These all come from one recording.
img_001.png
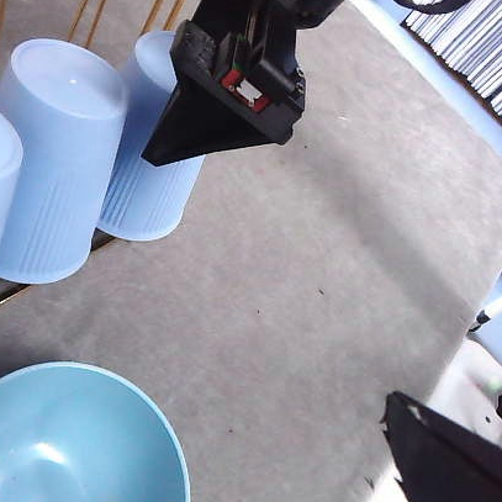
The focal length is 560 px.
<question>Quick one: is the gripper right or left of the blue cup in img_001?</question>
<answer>right</answer>
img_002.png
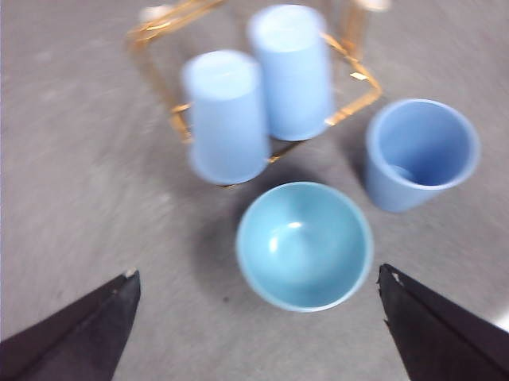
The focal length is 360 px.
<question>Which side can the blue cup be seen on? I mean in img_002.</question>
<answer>right</answer>
